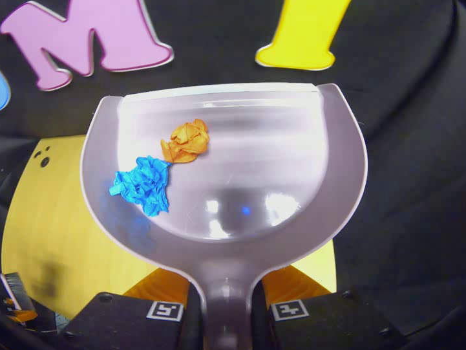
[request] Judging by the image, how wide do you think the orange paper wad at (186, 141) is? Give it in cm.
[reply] approximately 3.8 cm
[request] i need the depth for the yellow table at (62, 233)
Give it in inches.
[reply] approximately 17.1 in
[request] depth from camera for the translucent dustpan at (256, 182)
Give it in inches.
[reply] approximately 5.6 in
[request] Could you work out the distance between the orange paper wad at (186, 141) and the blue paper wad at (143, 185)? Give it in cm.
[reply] approximately 4.9 cm
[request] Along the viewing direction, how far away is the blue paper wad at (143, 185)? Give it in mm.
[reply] approximately 143 mm
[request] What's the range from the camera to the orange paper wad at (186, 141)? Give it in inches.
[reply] approximately 5.8 in
